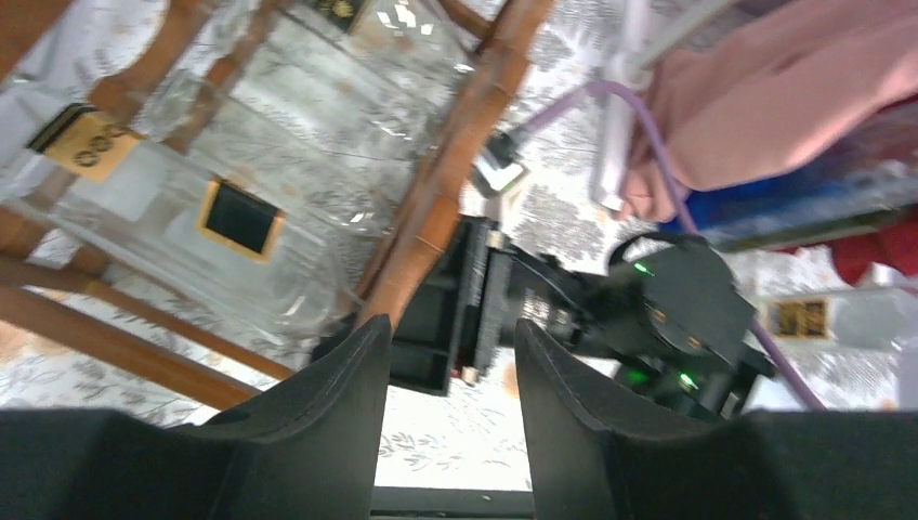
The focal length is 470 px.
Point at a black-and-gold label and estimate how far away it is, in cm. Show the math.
Position in the image: (240, 221)
Edge pixels: (202, 201), (276, 238)
Size in pixels = sqrt((276 - 202)^2 + (238 - 201)^2) = 83 px
Real size: about 4.3 cm
Distance = focal length * real size / size in pixels = 470 * 4.3 / 83 = 24.3 cm
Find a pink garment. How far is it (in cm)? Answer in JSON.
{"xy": [757, 102], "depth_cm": 39.6}
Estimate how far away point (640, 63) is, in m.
0.563
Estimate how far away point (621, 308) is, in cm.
23.8
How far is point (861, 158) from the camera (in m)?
0.383
